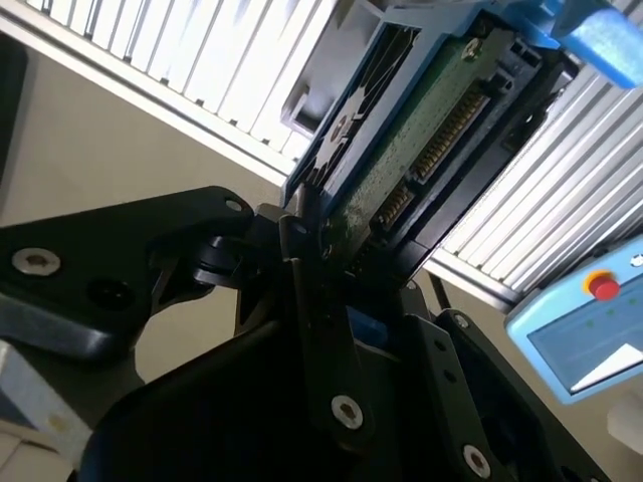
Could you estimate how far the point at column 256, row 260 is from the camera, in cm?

approximately 11.0 centimetres

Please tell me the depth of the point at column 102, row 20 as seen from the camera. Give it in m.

approximately 0.395 metres

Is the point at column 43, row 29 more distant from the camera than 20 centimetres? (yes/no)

yes

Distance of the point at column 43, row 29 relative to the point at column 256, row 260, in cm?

approximately 44.5 centimetres

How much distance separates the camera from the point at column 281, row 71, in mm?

approximately 416 millimetres

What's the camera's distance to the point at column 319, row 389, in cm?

approximately 6.9 centimetres

